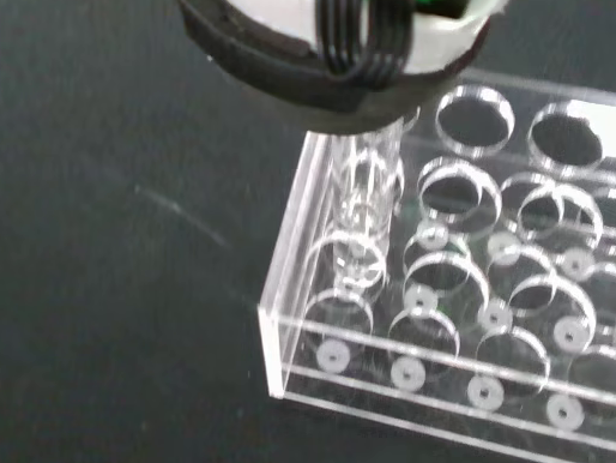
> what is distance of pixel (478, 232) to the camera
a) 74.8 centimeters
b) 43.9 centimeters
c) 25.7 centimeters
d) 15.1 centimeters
c)
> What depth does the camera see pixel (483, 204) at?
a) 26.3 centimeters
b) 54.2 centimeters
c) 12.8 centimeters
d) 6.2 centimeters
a)
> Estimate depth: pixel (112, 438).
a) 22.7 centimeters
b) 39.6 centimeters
a)
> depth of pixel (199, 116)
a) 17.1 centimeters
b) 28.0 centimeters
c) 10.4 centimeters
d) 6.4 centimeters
b)
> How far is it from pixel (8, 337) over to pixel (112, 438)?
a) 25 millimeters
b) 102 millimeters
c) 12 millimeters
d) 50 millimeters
d)
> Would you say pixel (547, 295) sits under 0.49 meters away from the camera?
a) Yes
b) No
a)
